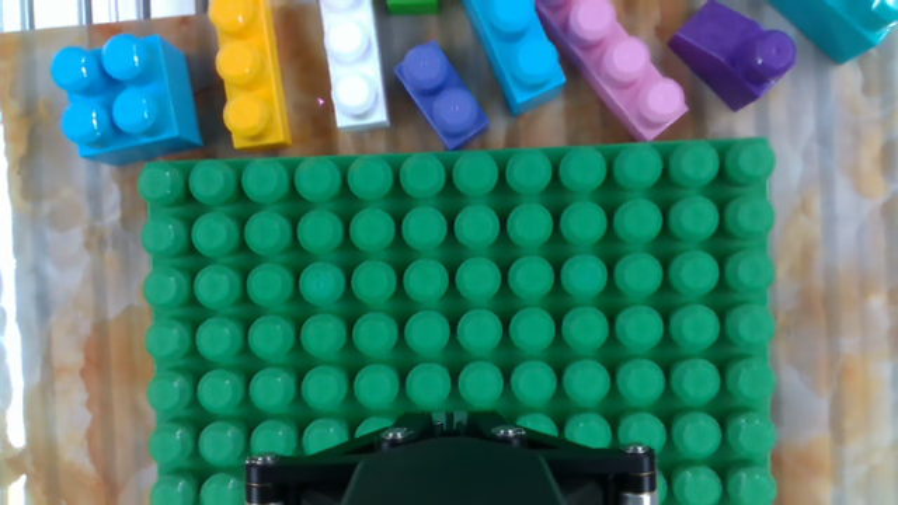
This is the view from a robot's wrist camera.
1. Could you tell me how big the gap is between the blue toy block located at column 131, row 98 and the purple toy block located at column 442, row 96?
5.2 inches
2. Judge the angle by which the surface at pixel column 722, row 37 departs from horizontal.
28 degrees
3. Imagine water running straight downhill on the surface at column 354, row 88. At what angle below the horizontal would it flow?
9 degrees
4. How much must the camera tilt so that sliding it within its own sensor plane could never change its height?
2 degrees
